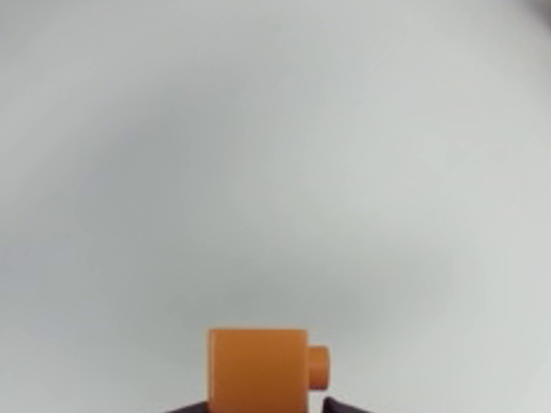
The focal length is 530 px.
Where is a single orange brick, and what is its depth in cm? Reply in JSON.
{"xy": [259, 407], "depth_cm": 9.8}
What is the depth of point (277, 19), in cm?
28.5
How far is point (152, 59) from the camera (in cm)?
30.0
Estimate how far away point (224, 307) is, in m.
0.235
